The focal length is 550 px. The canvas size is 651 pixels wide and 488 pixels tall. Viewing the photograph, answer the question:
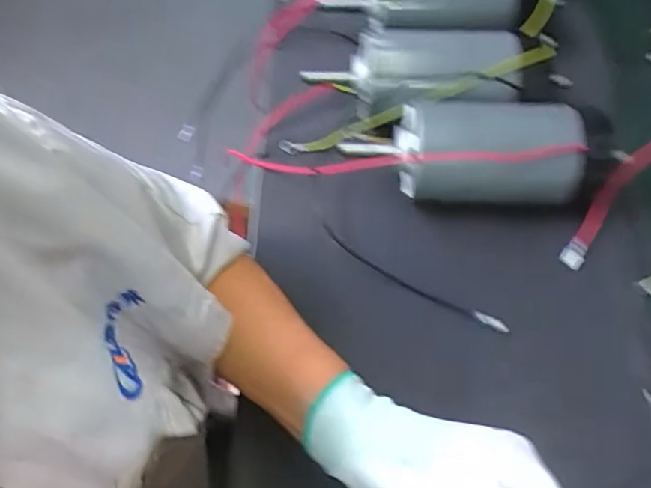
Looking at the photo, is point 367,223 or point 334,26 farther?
point 334,26

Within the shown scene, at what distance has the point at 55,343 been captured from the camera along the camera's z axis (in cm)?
21.0

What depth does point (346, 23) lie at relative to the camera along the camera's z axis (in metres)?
0.58

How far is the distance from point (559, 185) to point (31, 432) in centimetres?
39.8

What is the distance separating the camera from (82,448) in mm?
218

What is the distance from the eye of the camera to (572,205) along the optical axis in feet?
1.50

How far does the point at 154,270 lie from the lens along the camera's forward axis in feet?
0.88

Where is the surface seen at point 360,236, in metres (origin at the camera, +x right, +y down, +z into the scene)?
(0.031, -0.006, 0.487)

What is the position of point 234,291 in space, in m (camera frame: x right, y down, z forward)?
(-0.059, 0.031, 0.364)

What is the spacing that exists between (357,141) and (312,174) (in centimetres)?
5.1

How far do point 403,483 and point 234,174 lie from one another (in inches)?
16.73

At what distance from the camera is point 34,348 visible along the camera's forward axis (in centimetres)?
20.4

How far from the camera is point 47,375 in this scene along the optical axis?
0.682 feet

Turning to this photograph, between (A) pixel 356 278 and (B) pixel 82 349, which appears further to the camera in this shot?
(A) pixel 356 278

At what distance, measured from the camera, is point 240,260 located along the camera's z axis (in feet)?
1.27

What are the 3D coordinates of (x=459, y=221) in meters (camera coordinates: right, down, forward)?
(0.116, -0.019, 0.476)

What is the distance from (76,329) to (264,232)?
0.912ft

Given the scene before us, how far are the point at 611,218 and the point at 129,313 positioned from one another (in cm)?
38.5

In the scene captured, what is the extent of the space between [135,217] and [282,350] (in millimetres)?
120

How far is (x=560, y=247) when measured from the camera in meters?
0.46

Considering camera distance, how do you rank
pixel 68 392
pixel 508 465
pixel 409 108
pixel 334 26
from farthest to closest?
pixel 334 26, pixel 409 108, pixel 508 465, pixel 68 392

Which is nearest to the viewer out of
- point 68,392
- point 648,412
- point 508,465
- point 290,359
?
point 68,392

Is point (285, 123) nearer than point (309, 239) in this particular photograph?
No
